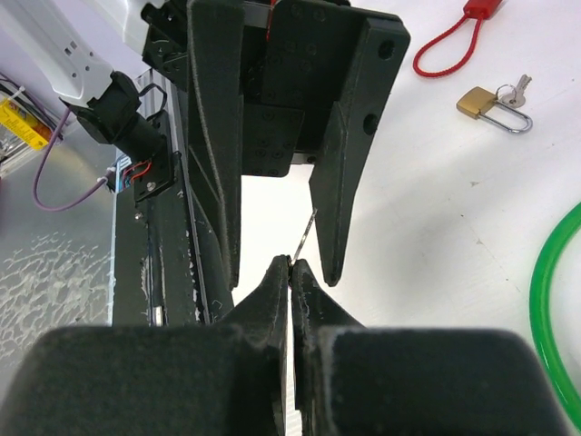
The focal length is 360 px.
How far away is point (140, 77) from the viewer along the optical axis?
779 millimetres

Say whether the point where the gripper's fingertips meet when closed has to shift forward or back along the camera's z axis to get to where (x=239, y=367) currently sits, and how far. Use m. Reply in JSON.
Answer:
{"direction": "back", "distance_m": 0.111}

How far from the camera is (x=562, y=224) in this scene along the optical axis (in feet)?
0.90

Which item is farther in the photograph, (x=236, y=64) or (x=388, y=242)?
(x=388, y=242)

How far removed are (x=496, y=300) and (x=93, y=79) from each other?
1.669ft

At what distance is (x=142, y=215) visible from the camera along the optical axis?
1.695ft

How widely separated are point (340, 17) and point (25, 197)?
80.5 cm

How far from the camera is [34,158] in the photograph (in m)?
0.80

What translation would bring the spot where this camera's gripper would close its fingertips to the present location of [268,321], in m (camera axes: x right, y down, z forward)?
(-0.005, 0.004, -0.068)

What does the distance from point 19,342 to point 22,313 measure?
51 millimetres

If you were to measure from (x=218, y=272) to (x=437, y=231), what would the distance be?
9.85 inches

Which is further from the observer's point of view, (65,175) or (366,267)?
(65,175)

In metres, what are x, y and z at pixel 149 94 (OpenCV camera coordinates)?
(-0.289, -0.254, 0.706)

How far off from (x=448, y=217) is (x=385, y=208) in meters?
0.06

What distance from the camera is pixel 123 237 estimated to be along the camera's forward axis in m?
0.51

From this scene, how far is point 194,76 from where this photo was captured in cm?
14.3

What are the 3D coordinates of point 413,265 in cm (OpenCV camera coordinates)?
(10.6, 3.9, 31.4)

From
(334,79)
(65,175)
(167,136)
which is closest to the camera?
(334,79)

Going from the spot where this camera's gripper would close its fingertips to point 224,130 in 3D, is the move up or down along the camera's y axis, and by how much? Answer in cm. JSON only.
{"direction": "up", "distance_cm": 5.7}

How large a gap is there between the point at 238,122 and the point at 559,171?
294 mm

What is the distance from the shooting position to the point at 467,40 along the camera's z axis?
42.3cm

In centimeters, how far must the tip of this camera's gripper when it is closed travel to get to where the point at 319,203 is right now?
5.7

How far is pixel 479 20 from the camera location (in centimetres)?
42.2

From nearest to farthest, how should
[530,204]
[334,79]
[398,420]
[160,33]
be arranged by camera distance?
[398,420] → [334,79] → [160,33] → [530,204]

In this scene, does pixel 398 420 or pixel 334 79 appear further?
pixel 334 79

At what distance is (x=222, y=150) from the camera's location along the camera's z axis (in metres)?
0.15

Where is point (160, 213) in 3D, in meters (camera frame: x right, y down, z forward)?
(-0.190, -0.012, 0.505)
